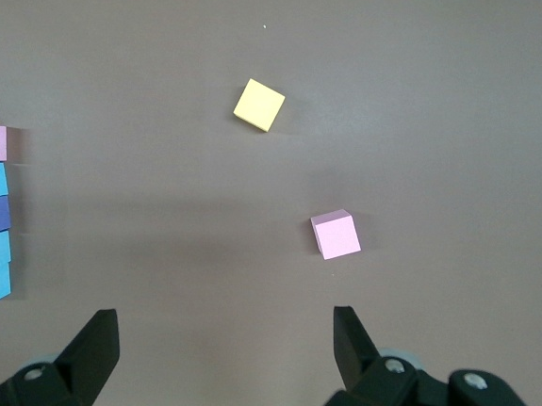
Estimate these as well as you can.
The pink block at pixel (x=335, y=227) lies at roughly 0.582m from the camera.
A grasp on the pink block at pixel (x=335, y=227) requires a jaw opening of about 0.061m.
